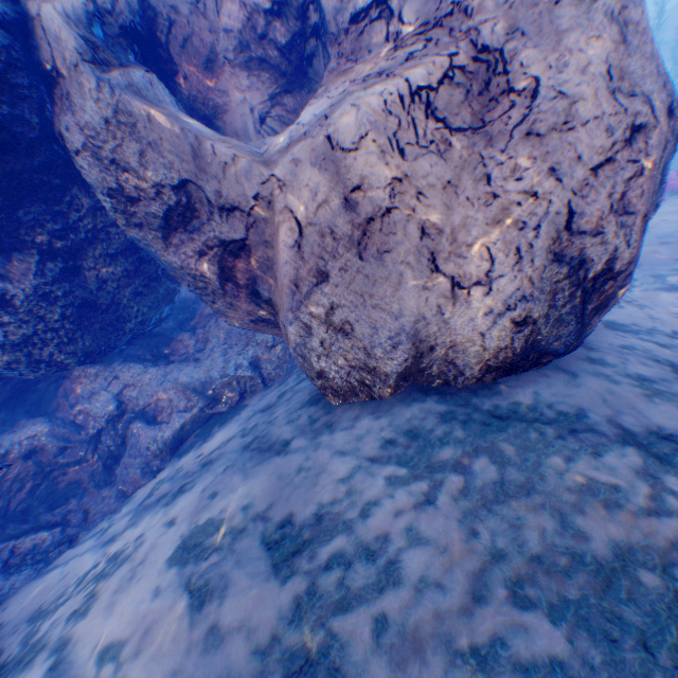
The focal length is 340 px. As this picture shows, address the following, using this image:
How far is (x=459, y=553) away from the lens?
6.72ft

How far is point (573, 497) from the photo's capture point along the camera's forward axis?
2.25 m

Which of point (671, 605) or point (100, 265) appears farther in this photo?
point (100, 265)

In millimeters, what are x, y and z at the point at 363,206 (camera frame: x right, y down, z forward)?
(232, -1237, 3154)

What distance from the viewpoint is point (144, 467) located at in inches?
212

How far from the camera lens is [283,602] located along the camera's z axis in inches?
79.7

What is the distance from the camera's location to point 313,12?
4199 millimetres

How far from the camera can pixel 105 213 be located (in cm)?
456

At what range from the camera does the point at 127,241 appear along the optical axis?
16.0ft

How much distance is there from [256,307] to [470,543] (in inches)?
131

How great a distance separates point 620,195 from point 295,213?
2.92 metres

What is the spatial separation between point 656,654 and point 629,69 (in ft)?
13.7

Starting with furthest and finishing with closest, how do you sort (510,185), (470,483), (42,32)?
(42,32) → (510,185) → (470,483)

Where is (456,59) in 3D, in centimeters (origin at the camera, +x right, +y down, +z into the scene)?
(106, -252, 306)

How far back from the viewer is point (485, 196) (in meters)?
3.12

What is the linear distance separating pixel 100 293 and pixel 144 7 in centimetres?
351

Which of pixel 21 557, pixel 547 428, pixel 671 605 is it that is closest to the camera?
pixel 671 605

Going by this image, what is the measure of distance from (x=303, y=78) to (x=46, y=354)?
5.36 metres

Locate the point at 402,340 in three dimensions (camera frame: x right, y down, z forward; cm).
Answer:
(60, 2, 321)

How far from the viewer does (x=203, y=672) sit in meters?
1.82

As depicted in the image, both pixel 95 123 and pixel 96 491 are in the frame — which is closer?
pixel 95 123

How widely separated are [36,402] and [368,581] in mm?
6618

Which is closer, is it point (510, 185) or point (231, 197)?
point (510, 185)
